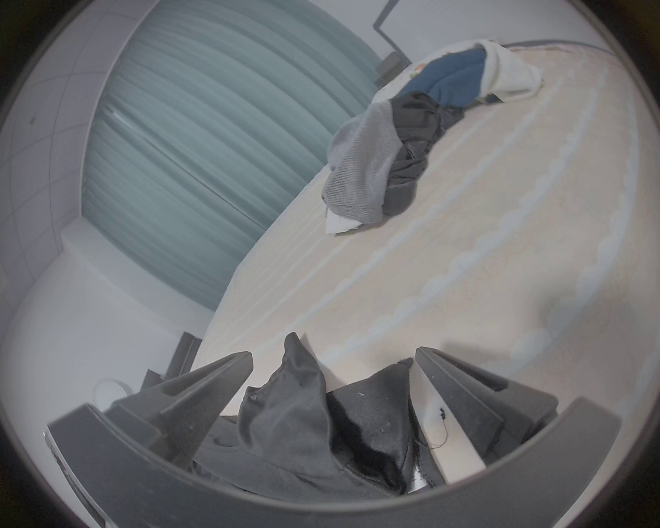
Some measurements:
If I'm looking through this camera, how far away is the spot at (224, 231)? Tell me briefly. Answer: I'd say 156.5 centimeters.
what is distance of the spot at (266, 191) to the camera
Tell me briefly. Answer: About 139.5 centimeters.
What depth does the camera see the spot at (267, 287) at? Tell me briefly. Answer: Approximately 45.0 centimeters.
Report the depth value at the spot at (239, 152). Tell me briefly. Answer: It's 117.9 centimeters away.
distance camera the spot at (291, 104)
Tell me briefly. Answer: The spot at (291, 104) sits about 101.3 centimeters away.
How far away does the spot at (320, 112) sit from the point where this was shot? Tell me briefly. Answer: 106.7 centimeters or so.
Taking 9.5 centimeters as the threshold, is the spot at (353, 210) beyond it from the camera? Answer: yes
